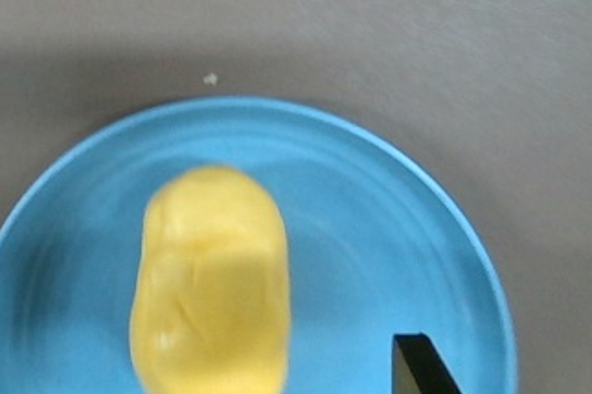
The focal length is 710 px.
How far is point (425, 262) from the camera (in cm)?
26.1
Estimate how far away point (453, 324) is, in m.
0.259
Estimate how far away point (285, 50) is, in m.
0.271
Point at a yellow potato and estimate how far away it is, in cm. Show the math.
Location: (212, 306)
Endpoints: (135, 305), (289, 305)
Span in pixels = 289 - 135 = 154 px
True span: about 5.1 cm
Depth = focal length * true span / span in pixels = 710 * 5.1 / 154 = 23.5 cm
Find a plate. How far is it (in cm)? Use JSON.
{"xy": [387, 256], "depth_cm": 26.5}
